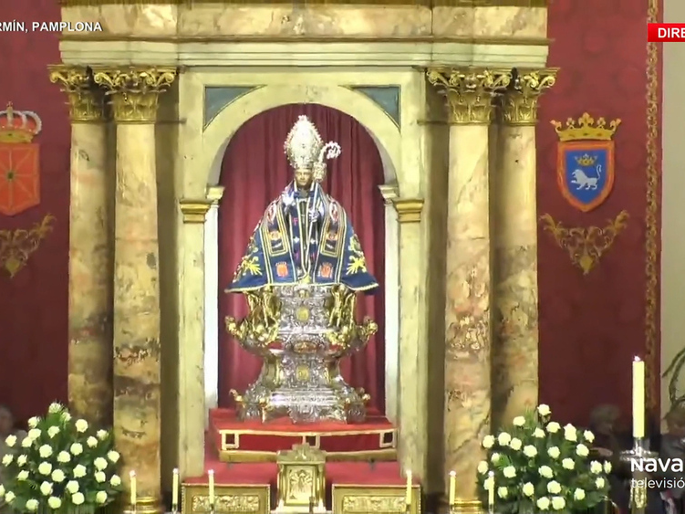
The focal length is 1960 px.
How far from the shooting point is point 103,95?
13.4 meters

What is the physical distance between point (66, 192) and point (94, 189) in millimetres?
2237

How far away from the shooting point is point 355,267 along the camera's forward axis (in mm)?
13972

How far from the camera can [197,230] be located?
13.5m

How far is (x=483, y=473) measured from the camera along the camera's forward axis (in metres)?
13.2

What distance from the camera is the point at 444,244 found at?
13.6 meters

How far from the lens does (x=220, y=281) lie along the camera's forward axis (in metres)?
14.5

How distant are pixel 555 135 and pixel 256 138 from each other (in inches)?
105

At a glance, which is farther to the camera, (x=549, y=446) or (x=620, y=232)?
(x=620, y=232)

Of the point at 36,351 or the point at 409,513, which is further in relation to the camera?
the point at 36,351

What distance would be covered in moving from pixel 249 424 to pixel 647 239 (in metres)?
3.94

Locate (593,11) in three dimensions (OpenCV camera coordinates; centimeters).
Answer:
(201, -197, 1573)

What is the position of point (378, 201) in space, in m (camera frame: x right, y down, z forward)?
(0.27, -0.42, 14.66)

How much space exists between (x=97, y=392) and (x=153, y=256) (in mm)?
1094

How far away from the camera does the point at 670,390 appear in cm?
1494

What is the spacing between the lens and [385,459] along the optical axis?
45.4ft

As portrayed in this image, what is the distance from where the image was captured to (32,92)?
51.1 ft

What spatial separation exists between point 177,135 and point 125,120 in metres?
0.41

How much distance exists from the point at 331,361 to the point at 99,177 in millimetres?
2143

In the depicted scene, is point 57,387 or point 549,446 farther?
point 57,387

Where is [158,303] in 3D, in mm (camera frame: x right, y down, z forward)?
(-1260, 318, 13363)
